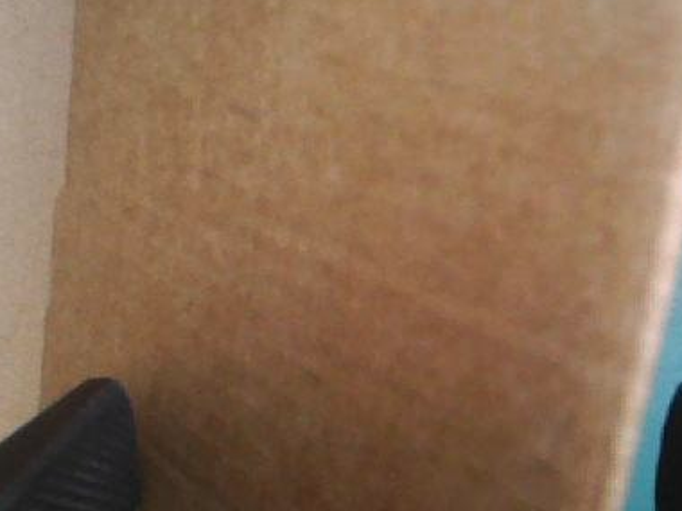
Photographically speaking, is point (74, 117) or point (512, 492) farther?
point (74, 117)

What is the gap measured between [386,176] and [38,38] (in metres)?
0.113

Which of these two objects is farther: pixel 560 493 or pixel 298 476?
pixel 298 476

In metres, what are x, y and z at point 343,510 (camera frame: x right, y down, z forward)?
(0.000, 0.027, 0.095)

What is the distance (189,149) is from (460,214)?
0.054 metres

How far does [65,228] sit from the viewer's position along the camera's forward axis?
0.174m

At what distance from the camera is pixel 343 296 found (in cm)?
9.4

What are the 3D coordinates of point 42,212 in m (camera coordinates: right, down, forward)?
(-0.060, -0.009, 0.183)

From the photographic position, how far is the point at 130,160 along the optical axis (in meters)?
0.142

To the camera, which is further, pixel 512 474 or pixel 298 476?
pixel 298 476

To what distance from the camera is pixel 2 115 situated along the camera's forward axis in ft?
0.587

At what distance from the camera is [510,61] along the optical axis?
0.246ft

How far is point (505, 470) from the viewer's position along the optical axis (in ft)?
0.254

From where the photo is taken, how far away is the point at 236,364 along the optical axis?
4.40 inches

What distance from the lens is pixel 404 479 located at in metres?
0.087

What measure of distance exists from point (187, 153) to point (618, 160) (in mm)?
71

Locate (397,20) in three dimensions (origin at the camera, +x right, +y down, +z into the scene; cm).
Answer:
(0.6, -2.3, 8.6)

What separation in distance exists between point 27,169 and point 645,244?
0.144 m

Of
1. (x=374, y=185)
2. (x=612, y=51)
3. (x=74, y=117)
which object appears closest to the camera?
(x=612, y=51)

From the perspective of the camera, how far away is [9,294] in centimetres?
18.7

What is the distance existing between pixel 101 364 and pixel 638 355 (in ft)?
0.346

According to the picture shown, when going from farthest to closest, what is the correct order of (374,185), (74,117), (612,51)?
(74,117) → (374,185) → (612,51)
